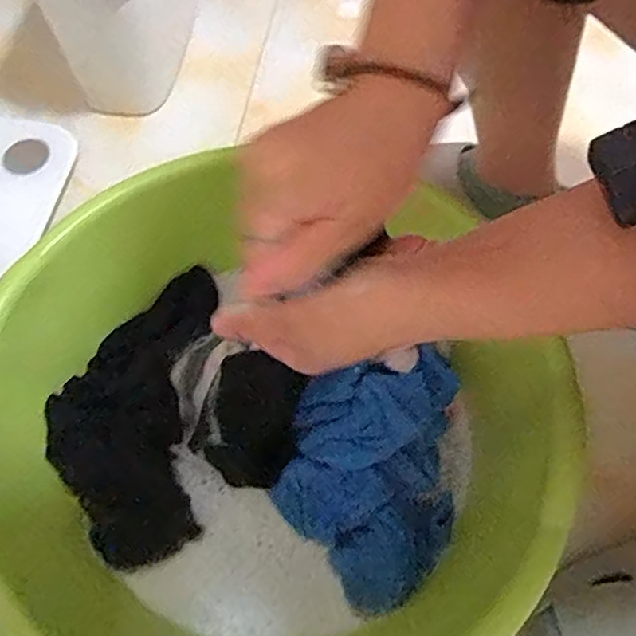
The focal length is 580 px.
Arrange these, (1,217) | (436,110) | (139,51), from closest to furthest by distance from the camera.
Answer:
1. (436,110)
2. (1,217)
3. (139,51)

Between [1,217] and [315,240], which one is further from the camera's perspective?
[1,217]

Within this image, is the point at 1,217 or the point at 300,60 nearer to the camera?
the point at 1,217

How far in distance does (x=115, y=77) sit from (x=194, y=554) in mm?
591

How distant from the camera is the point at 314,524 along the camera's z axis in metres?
0.49

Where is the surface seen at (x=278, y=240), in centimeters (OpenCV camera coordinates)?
(-1.7, -3.4, 25.6)

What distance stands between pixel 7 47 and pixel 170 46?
9.12 inches

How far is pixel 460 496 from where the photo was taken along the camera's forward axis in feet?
1.69

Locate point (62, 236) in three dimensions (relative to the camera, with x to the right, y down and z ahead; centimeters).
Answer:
(-21.8, -7.0, 49.5)

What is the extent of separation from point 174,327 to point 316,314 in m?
0.33

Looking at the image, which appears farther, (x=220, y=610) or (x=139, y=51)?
(x=139, y=51)

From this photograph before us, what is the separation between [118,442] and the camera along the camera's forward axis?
52.2 cm

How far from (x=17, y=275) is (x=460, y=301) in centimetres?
38.0

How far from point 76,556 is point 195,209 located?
1.081 feet

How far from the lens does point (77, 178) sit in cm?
70.7

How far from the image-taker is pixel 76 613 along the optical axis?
0.49 metres

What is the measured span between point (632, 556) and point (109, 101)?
75.8 centimetres

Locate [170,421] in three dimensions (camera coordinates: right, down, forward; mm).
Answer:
(-138, 97, 543)

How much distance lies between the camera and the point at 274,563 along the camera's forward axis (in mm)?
500

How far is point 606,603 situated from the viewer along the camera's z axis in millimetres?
469

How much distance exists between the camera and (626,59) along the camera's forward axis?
22.99 inches

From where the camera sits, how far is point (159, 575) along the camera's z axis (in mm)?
488

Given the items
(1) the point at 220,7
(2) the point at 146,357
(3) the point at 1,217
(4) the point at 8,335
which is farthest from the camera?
(1) the point at 220,7
